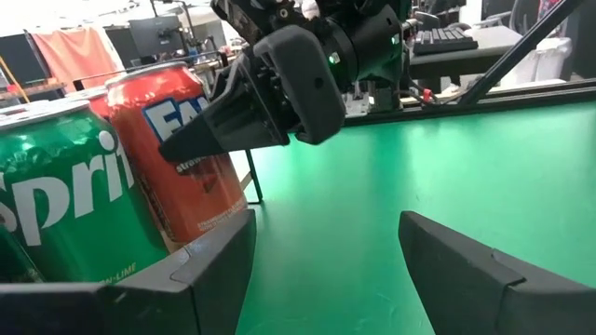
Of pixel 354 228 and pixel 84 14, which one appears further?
pixel 84 14

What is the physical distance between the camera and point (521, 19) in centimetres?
285.7

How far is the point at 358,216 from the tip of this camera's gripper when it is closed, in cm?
20.9

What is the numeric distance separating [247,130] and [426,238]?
13.0cm

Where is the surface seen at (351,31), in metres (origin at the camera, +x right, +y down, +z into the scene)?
(0.038, -0.104, 0.225)

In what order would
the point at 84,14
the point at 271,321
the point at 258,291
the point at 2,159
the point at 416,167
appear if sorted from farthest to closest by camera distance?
the point at 84,14 → the point at 416,167 → the point at 258,291 → the point at 271,321 → the point at 2,159

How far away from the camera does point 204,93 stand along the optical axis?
206 mm

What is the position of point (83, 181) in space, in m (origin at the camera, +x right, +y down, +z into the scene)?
(-0.106, 0.006, 0.145)

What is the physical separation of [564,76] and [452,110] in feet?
8.368

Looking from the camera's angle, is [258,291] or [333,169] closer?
[258,291]

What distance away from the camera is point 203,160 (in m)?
0.200

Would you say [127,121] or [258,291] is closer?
[127,121]

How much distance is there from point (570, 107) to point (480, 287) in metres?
0.568

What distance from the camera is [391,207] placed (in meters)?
0.316

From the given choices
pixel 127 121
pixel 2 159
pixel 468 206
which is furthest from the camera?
pixel 468 206

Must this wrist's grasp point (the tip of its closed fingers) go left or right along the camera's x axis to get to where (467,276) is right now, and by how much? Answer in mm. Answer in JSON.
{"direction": "right", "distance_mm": 29}

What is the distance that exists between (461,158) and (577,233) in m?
0.158

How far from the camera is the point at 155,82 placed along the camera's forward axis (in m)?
0.188

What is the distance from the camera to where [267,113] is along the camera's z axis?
0.174 metres

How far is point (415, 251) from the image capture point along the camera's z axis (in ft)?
0.305

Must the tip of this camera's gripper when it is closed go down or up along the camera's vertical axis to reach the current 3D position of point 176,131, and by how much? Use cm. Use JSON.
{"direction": "up", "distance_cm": 4.3}

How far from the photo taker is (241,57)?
0.554ft

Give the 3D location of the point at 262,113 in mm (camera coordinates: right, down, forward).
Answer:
(-23, -34, 183)

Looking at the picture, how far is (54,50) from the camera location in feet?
13.343

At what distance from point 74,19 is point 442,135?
537.2 cm

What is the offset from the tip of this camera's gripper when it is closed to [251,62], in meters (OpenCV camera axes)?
(-0.037, -0.078, 0.055)

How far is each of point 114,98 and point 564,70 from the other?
305.6 cm
